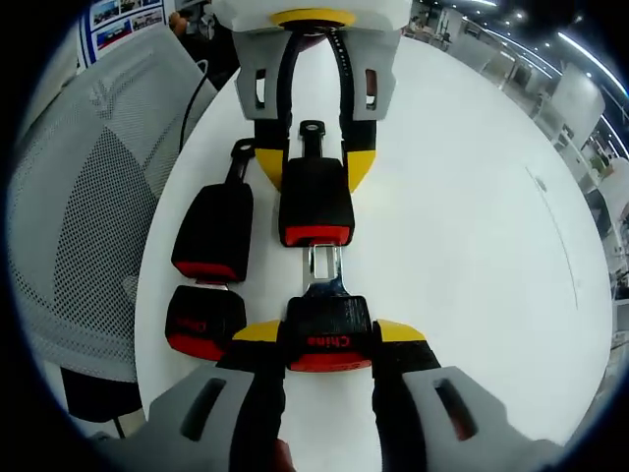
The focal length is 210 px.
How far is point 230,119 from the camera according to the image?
0.248 m

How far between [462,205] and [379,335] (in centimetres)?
19.6

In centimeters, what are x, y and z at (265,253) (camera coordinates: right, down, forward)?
(-4.2, 1.3, 15.8)

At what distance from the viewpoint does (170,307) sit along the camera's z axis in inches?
4.13

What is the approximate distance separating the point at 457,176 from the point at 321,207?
0.202 meters

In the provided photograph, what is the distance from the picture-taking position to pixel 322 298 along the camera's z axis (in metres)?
0.125

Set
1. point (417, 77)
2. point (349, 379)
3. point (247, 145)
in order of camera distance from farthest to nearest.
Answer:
point (417, 77)
point (247, 145)
point (349, 379)

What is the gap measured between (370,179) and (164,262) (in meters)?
0.212

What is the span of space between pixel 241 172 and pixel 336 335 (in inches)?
6.45

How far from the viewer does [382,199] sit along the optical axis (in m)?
0.192

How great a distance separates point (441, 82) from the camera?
1.144 ft

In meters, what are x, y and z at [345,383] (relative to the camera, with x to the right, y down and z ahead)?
(0.018, 0.101, 0.116)

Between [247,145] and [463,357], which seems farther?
[247,145]

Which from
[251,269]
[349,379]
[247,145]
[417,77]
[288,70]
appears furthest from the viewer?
[417,77]

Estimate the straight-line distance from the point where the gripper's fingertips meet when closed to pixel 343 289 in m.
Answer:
0.031

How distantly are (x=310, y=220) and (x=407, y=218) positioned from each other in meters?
0.100

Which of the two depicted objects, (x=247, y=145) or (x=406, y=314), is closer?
(x=406, y=314)

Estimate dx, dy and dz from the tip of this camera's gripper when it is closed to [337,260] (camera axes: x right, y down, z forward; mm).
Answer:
(9, -45, 24)

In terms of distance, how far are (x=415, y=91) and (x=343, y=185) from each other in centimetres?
35.0

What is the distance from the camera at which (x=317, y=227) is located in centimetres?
13.8

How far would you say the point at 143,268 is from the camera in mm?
140

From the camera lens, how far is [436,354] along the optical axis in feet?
0.412

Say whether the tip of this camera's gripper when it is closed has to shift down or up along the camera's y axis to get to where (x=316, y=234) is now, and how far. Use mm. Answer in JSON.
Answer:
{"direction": "up", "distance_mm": 63}

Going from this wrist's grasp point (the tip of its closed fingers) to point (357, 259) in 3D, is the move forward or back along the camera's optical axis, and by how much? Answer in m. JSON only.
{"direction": "forward", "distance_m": 0.036}

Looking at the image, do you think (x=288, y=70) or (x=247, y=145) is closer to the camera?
(x=288, y=70)

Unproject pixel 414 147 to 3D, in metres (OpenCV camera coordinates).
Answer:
(0.122, -0.115, 0.232)

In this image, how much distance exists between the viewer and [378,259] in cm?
16.2
